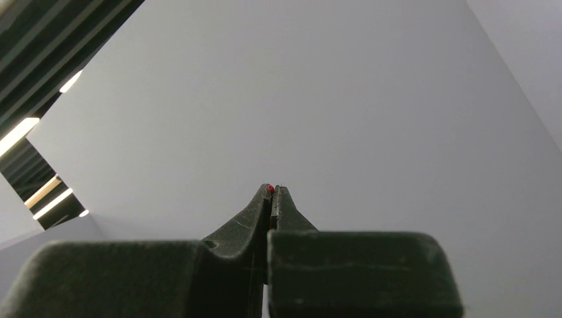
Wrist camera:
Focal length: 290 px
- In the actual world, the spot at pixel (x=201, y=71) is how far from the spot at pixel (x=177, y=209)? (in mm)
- roughly 380 mm
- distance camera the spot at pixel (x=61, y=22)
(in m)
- roughly 1.653 m
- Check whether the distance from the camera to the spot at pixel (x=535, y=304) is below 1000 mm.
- yes
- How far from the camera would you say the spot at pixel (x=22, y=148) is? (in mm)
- roughly 2620 mm
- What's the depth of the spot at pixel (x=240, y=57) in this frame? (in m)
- roughly 0.660 m
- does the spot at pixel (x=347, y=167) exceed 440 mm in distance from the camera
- yes
